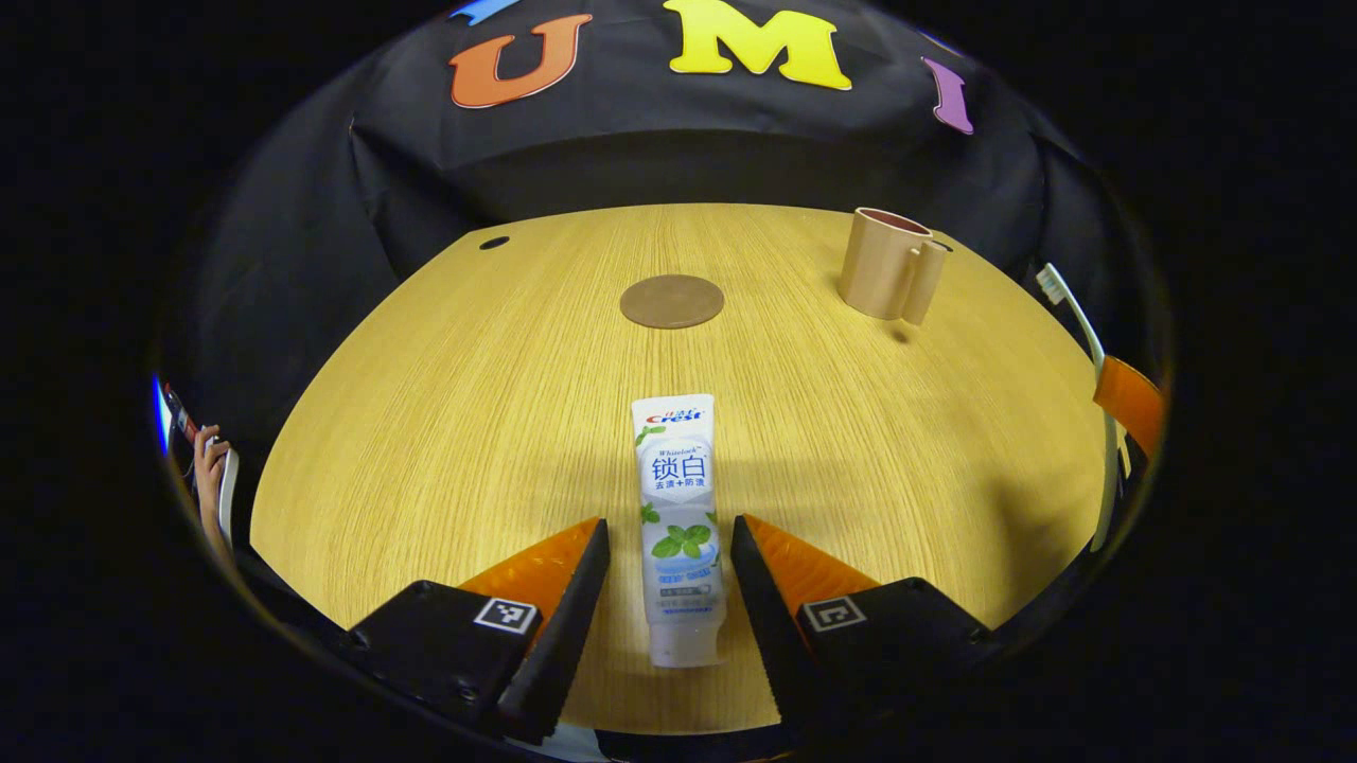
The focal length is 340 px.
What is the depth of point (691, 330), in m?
0.260
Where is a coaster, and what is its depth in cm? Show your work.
Position in the image: (672, 301)
Endpoints: (620, 302), (724, 302)
Apparent size = 724 - 620 = 104 px
Actual size ~ 9.3 cm
Distance from the camera = focal length * actual size / apparent size = 340 * 9.3 / 104 = 30.4 cm
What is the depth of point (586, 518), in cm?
15.5
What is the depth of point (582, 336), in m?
0.262
